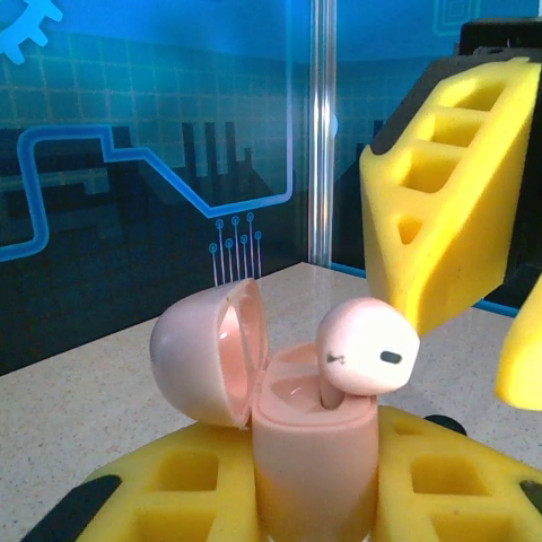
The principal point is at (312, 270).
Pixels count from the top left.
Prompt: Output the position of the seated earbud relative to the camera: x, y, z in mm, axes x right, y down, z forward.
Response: (8, 11, 65)

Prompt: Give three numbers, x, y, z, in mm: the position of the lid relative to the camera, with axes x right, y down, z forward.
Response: (-15, 10, 62)

